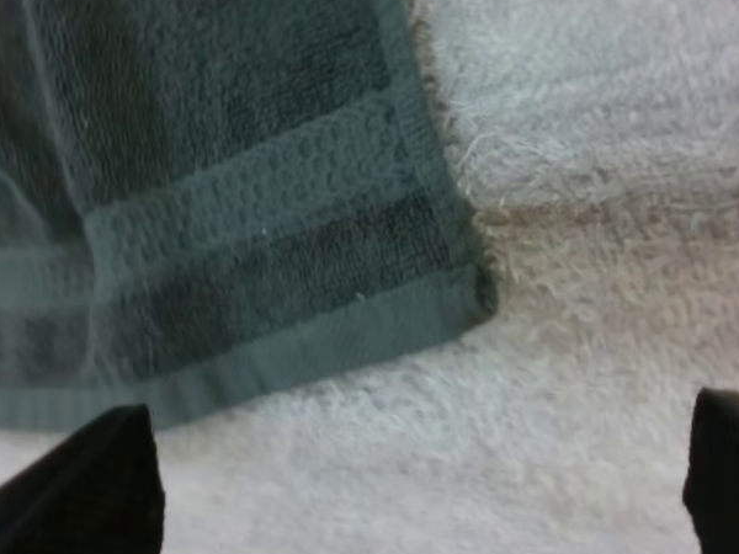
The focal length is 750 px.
the point at (657, 107) depth estimate ... 16.1cm
range delta the point at (269, 497) minus the point at (642, 181) ... 7.5cm
farther from viewpoint the point at (440, 5) vs the point at (258, 389) ... The point at (258, 389)
the point at (429, 368)–the point at (12, 36) distance ... 17.7cm
the point at (429, 368) depth from viewpoint ... 20.0cm
the point at (12, 36) depth from viewpoint ... 25.2cm
point-to-point distance the point at (269, 497)–the point at (440, 5) ... 15.6cm
